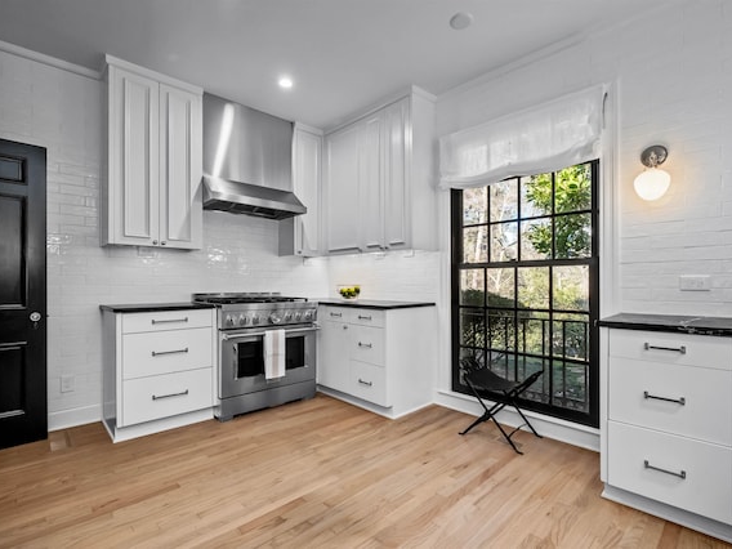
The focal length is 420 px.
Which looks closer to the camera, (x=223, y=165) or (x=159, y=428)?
(x=159, y=428)

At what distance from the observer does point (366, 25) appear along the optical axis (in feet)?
8.91

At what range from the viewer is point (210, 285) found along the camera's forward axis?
393 centimetres

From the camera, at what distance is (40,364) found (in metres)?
2.94

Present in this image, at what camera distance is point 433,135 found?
3.77 meters

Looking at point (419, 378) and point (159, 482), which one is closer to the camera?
point (159, 482)

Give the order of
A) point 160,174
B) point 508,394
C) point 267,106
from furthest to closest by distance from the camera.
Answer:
point 267,106 > point 160,174 > point 508,394

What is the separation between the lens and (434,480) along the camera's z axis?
7.65 feet

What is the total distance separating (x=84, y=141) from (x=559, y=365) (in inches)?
157

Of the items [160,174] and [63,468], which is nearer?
[63,468]

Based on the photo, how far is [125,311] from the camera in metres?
2.88

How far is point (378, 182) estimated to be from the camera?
12.7 ft

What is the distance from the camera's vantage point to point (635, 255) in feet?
8.50

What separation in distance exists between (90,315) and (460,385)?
10.0ft

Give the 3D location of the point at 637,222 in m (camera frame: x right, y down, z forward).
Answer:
(1.68, -0.32, 2.59)

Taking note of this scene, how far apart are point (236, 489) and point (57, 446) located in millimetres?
1483

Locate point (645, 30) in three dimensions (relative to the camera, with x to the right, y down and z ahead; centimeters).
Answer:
(172, -150, 257)

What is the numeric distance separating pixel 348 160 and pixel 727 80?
288 cm

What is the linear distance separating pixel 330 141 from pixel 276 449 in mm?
3099

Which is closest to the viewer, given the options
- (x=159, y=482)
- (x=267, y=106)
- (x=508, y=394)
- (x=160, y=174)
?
(x=159, y=482)

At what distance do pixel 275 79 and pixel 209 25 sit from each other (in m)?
0.77

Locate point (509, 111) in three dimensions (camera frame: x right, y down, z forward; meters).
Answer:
(1.11, -1.26, 3.24)

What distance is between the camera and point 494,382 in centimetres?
285
